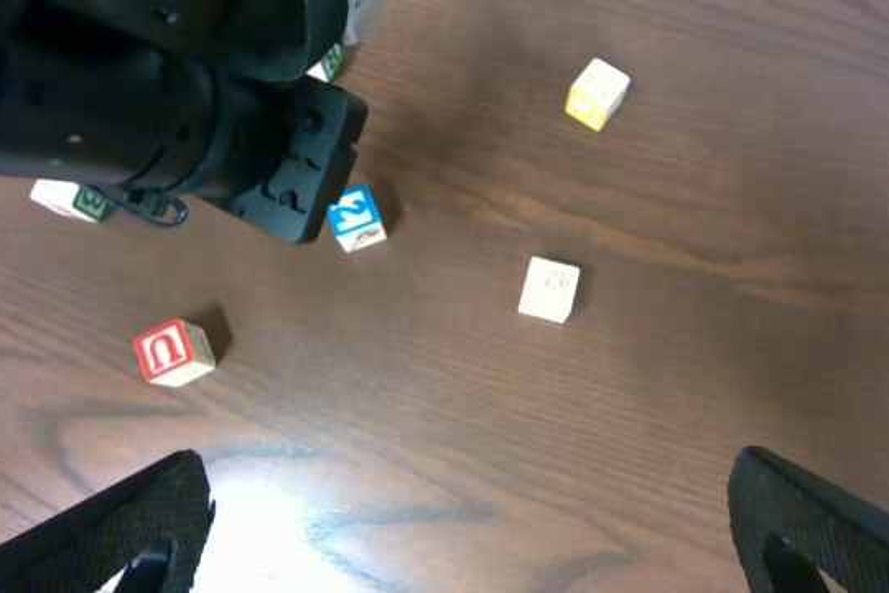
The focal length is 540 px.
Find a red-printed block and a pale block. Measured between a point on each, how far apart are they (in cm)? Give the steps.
Red-printed block: at (175, 353), depth: about 32.0 cm
Pale block: at (552, 280), depth: about 32.5 cm
Difference in the image plane: about 23.1 cm
Depth difference = 32.5 - 32.0 = 0.5 cm
Distance = sqrt(difference in the image plane^2 + depth difference^2) = sqrt(23.1^2 + 0.5^2) = 23.1 cm
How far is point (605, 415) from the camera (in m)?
0.33
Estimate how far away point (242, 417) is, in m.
0.34
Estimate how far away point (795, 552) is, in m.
0.07
